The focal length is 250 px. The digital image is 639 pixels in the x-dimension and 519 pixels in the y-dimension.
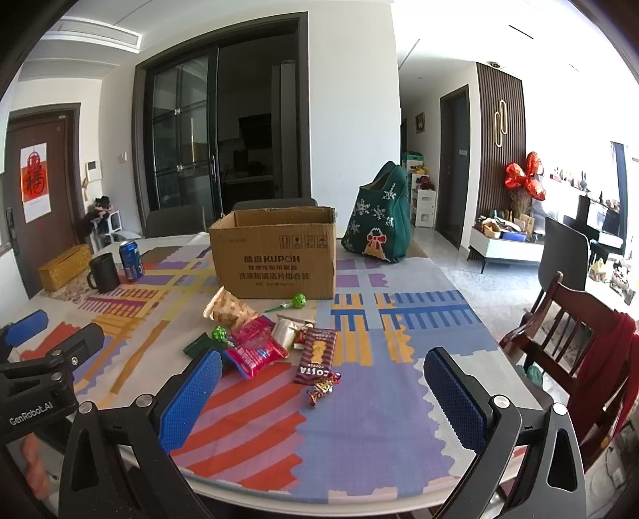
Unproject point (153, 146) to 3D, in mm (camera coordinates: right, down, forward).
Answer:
(-1461, -1104, 1528)

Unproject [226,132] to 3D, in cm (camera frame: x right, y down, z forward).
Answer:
(-154.2, -226.7, 323.1)

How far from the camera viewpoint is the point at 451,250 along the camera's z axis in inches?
107.74

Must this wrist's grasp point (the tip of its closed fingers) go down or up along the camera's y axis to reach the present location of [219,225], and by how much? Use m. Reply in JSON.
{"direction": "up", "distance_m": 0.136}

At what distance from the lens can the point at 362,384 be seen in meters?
0.29

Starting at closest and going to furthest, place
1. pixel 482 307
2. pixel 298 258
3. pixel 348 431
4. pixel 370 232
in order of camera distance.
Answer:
pixel 348 431 → pixel 298 258 → pixel 370 232 → pixel 482 307

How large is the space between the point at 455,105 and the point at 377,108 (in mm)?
2269

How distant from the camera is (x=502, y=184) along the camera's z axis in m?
2.04

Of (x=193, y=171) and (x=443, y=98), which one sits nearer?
(x=193, y=171)

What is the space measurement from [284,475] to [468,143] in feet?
10.58

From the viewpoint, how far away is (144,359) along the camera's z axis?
0.31 metres

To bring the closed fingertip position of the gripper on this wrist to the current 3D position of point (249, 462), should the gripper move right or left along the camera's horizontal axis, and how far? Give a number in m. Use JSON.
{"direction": "left", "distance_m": 0.076}

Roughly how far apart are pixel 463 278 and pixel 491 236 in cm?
52.2

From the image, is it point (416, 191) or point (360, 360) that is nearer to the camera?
point (360, 360)

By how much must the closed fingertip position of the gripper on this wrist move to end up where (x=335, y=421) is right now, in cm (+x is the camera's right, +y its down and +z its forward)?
(1.3, 12.7, 11.2)

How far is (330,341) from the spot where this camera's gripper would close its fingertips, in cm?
21.5

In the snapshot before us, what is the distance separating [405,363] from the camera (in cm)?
31.8

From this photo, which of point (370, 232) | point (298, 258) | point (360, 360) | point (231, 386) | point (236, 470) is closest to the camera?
point (236, 470)

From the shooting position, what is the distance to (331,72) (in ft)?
3.96

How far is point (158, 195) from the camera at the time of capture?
1.75 m

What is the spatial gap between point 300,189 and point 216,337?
143.3 cm

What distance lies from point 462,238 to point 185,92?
10.810ft

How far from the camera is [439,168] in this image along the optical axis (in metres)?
3.11

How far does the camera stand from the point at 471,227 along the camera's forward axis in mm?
2398

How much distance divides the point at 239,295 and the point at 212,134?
5.431 feet

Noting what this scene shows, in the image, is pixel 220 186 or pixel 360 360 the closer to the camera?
pixel 360 360

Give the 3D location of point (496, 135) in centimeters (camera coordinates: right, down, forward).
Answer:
(181.3, -146.3, 178.2)
